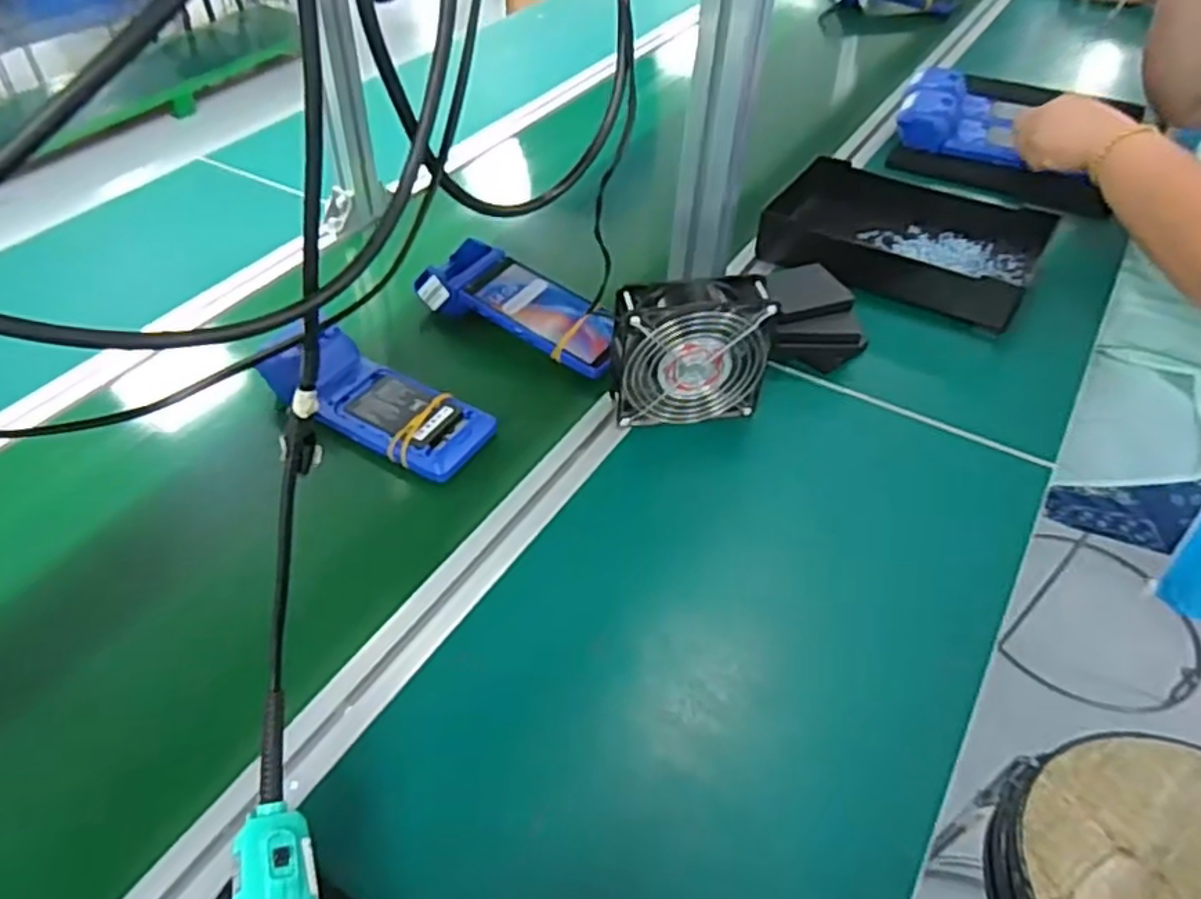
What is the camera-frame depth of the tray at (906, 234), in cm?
84.4
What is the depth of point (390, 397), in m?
0.65
